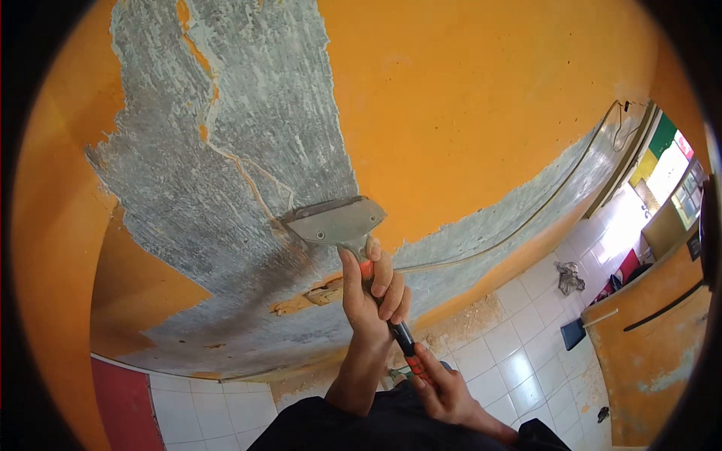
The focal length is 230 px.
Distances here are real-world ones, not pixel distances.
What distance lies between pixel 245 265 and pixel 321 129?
0.20 m

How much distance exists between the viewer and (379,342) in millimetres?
256

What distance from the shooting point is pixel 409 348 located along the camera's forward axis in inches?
9.95

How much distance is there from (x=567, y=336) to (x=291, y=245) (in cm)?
291.9

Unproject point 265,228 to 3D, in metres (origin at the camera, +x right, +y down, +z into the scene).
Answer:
(-0.109, -0.005, 0.236)

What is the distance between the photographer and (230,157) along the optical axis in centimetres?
15.5

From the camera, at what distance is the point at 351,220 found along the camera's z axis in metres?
0.25

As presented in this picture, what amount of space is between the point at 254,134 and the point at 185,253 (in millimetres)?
170

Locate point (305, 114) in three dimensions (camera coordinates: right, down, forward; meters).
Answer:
(-0.046, -0.091, 0.157)

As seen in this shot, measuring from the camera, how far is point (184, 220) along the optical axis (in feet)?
0.58

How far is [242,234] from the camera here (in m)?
0.23

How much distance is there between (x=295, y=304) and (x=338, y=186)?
304 mm

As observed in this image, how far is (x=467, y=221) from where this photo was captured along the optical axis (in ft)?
1.45

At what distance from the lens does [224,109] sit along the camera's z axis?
0.12 metres

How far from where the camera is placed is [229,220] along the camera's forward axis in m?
0.20

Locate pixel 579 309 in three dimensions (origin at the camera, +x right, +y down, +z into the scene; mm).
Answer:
(2601, 924, 1764)
